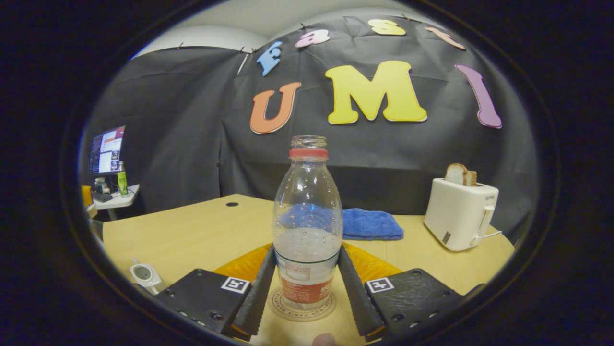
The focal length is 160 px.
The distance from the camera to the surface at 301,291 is 0.108 meters.
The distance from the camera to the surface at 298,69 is 0.580 meters.
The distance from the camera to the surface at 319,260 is 0.102 meters.
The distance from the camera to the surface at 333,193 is 0.109 meters.
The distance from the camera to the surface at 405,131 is 0.397 meters.
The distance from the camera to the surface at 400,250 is 0.256 meters.
